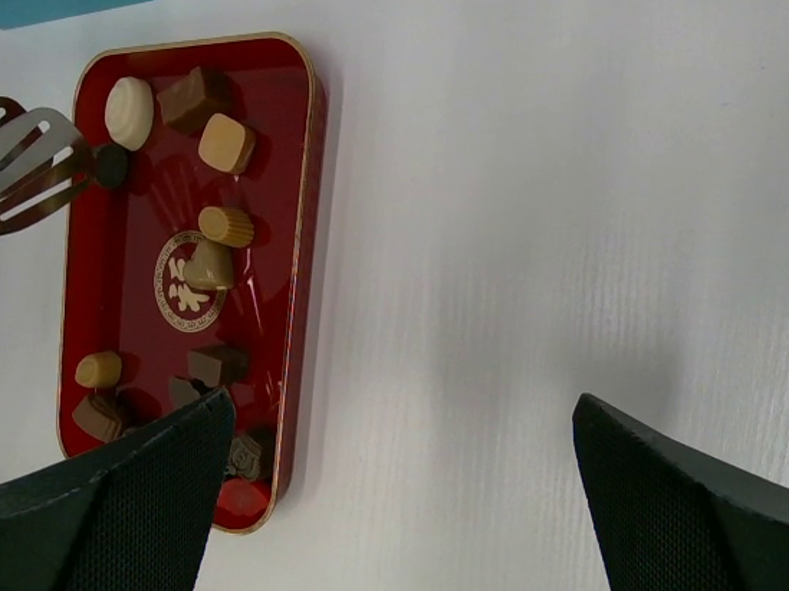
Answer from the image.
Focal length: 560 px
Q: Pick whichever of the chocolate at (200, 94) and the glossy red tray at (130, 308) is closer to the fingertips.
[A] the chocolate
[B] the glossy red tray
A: A
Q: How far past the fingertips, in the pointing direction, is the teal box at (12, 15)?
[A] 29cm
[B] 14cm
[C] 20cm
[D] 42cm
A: A
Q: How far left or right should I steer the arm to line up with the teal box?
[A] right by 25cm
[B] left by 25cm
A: B
